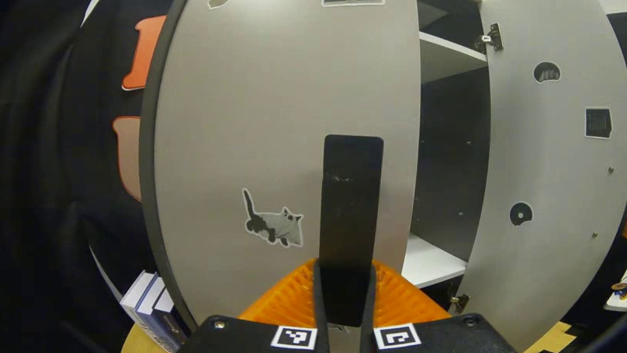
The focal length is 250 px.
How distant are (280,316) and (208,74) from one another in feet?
0.57

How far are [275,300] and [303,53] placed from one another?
0.555 feet

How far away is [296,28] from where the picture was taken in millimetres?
147

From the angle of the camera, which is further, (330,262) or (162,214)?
(162,214)

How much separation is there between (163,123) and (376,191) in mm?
156

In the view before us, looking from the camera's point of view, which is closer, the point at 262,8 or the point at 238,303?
the point at 262,8

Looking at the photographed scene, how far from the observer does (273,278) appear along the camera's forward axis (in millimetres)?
181

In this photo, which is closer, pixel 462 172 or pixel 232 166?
pixel 232 166

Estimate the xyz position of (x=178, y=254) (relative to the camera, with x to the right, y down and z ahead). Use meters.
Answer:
(-0.114, 0.077, 0.177)

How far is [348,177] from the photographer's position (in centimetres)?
12.2

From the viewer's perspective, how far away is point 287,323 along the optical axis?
0.09 m

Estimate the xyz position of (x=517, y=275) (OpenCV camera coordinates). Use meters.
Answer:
(0.294, 0.189, 0.252)

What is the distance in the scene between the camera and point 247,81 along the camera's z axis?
0.15 m

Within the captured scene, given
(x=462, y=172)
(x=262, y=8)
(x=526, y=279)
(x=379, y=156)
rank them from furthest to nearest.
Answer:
(x=462, y=172)
(x=526, y=279)
(x=262, y=8)
(x=379, y=156)

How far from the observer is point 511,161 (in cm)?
28.0

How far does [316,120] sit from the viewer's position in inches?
6.20

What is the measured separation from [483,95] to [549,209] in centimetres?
25.1

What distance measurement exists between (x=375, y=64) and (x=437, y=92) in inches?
15.99

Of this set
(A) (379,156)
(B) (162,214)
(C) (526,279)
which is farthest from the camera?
(C) (526,279)

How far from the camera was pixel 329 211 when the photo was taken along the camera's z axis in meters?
0.13

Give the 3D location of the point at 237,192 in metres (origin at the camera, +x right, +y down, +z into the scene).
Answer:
(-0.054, 0.013, 0.169)

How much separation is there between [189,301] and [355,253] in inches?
7.01

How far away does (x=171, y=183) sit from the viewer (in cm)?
16.7
